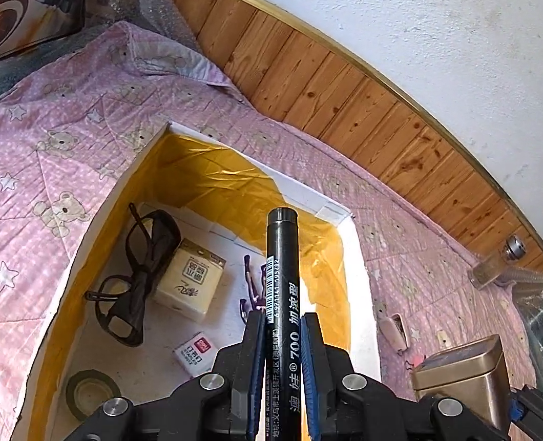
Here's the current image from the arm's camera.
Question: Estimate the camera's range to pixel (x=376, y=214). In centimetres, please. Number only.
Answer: 66.3

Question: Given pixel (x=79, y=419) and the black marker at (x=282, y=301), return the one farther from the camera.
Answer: pixel (x=79, y=419)

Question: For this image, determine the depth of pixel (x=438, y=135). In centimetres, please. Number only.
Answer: 64.9

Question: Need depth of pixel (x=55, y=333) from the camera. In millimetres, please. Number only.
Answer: 150

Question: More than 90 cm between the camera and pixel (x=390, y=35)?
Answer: nope

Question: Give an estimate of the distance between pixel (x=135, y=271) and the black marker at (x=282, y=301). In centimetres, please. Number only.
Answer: 19.8

